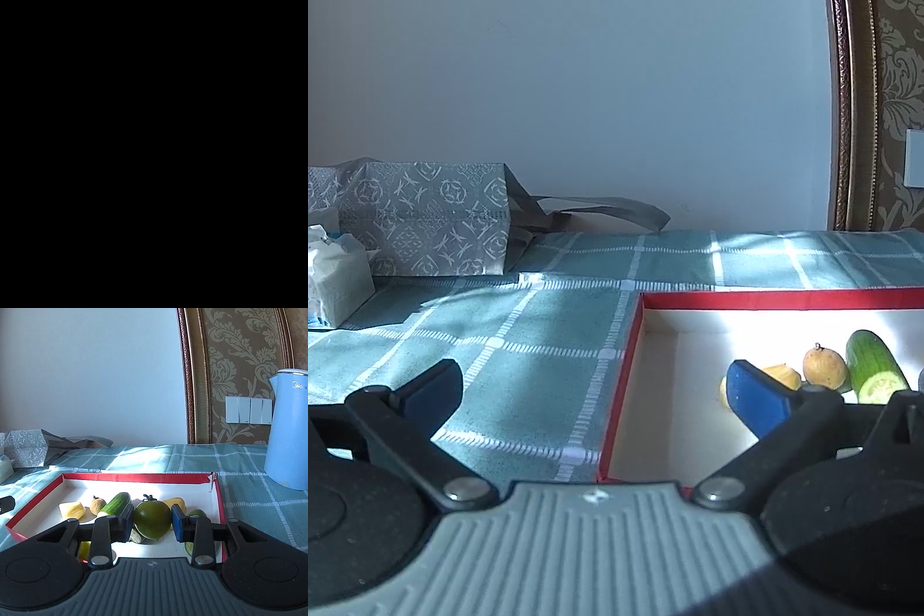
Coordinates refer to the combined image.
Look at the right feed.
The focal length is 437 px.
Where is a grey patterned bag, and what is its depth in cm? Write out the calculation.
Pixel: (422, 226)
Endpoints: (482, 273), (487, 164)
Apparent size = √((487 - 482)² + (273 - 164)²) = 109 px
Actual size ≈ 11.2 cm
Distance from the camera = focal length · actual size / apparent size = 437 · 11.2 / 109 = 44.9 cm
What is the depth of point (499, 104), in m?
0.69
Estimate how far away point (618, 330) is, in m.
0.35
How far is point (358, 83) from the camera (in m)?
0.73
